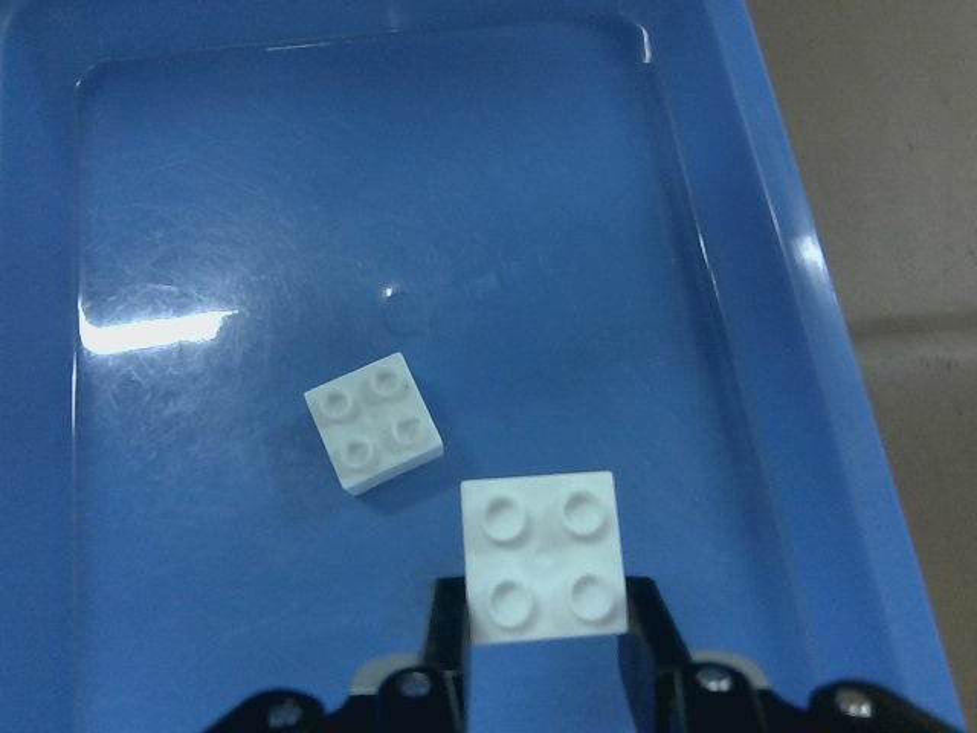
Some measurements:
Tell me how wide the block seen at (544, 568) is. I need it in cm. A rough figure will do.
3cm or so.
